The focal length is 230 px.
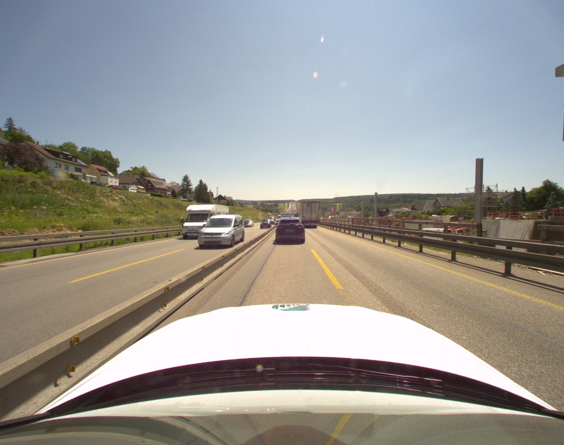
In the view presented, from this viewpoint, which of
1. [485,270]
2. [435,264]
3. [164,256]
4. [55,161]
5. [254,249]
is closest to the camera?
[485,270]

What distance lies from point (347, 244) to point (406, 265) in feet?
19.5

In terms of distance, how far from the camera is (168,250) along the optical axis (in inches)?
447

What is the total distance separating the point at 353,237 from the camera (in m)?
17.8

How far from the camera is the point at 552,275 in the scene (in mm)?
5666

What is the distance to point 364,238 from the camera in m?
16.4

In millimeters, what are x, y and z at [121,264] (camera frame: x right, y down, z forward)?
(-5369, 1391, 7965)

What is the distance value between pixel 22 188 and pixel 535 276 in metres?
42.2

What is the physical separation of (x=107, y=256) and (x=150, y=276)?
17.3 ft

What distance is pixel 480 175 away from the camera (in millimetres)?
11995

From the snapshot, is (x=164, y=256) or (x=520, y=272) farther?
(x=164, y=256)

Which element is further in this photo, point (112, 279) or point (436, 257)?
point (436, 257)

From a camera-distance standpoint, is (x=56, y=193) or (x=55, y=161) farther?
(x=55, y=161)

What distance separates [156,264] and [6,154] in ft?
225

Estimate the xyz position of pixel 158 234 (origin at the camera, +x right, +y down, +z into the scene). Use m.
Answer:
(-9.21, 0.88, 17.65)

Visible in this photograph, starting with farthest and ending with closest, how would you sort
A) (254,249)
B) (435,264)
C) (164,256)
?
(254,249) → (164,256) → (435,264)

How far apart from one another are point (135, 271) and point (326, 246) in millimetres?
8461

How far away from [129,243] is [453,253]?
16935 mm

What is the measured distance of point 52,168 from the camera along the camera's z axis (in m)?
61.4

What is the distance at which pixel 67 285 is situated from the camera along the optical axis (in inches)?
218

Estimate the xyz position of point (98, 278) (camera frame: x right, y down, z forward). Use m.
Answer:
(-4.71, 1.42, 6.15)

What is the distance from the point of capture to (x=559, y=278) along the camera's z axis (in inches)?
212

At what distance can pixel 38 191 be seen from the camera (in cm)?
2866
